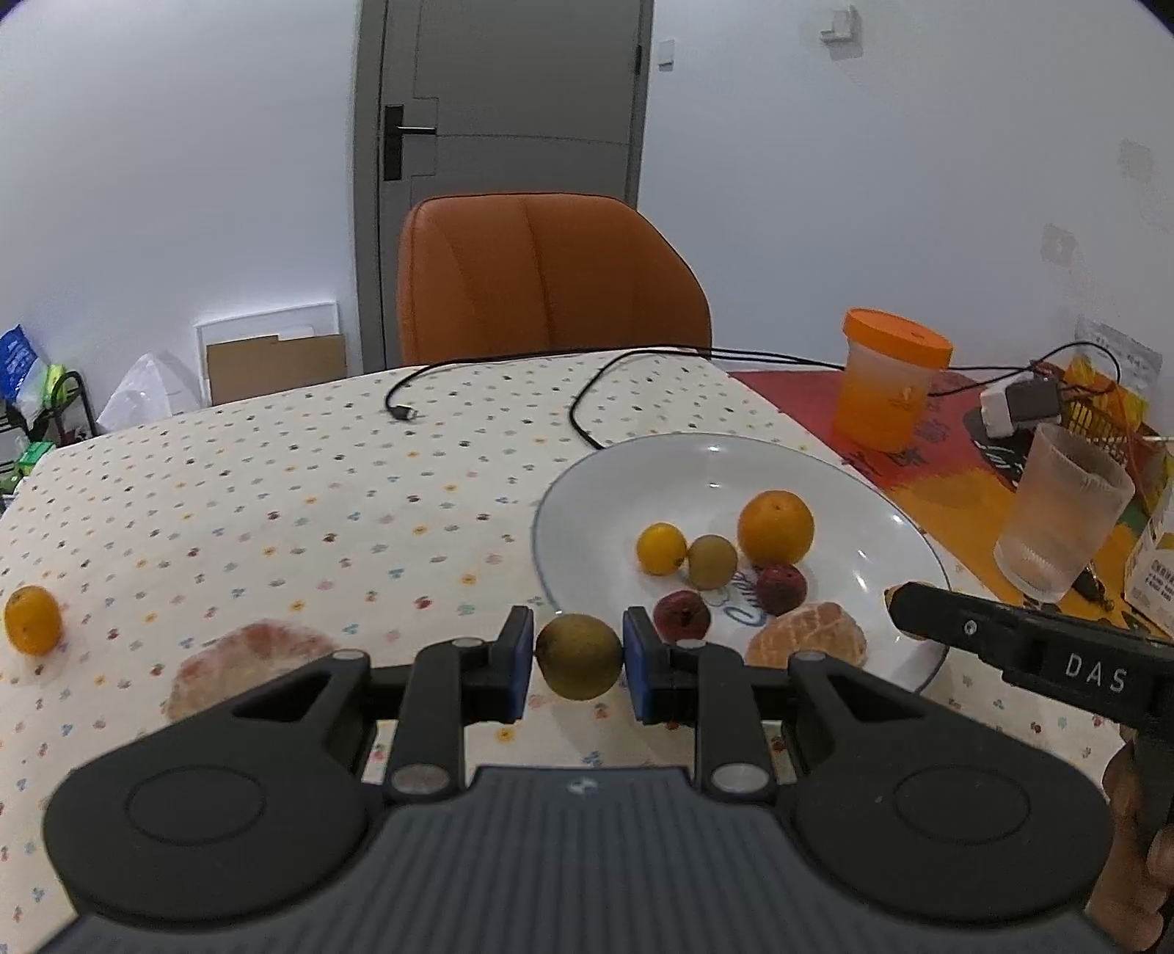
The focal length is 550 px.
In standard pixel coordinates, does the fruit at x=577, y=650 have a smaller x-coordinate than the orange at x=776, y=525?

Yes

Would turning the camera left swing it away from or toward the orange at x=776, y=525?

Away from

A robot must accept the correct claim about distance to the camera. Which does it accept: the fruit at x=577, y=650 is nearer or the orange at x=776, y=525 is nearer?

The fruit is nearer

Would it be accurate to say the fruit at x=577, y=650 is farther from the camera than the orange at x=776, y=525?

No

